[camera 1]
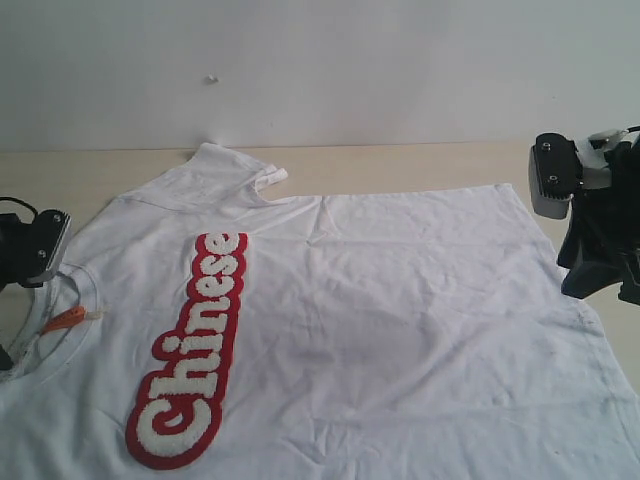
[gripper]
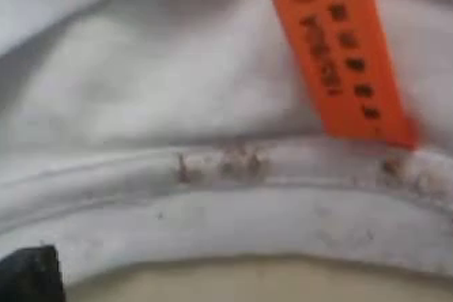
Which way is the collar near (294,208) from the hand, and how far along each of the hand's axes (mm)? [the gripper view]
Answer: I'd say 6mm to the left, 9mm up and 14mm forward.
